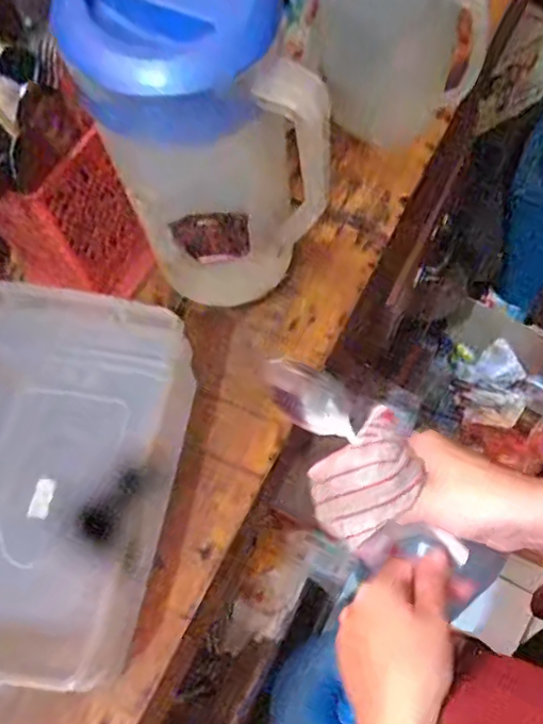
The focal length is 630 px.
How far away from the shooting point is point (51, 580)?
0.460 metres

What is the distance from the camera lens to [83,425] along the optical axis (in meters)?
0.531

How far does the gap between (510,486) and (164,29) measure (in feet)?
1.075

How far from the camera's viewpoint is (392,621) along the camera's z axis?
32.3cm

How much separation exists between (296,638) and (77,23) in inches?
29.57

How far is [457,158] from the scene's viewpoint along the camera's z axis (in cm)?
137.3

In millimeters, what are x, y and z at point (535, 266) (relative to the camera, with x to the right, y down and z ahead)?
(616, -211, 1484)

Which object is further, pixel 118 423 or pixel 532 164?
pixel 532 164

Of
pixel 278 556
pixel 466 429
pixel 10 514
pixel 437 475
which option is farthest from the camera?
pixel 466 429

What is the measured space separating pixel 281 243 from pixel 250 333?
8.1cm

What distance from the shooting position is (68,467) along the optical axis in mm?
515

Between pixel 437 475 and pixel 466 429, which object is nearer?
pixel 437 475

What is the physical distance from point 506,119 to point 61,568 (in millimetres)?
1191

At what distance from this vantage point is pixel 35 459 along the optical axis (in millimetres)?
520

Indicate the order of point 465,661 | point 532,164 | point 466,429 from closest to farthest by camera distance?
point 465,661 → point 466,429 → point 532,164

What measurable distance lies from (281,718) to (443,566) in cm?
60.8

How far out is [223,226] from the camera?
0.494m

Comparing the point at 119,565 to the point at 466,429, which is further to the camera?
the point at 466,429

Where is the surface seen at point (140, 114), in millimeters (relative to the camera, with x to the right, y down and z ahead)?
(-74, -138, 429)

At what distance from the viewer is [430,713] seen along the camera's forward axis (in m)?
0.281

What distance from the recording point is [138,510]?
0.476 metres

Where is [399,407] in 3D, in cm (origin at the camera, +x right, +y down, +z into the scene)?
(20.6, 7.7, 99.4)

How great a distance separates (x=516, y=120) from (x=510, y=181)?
0.420ft
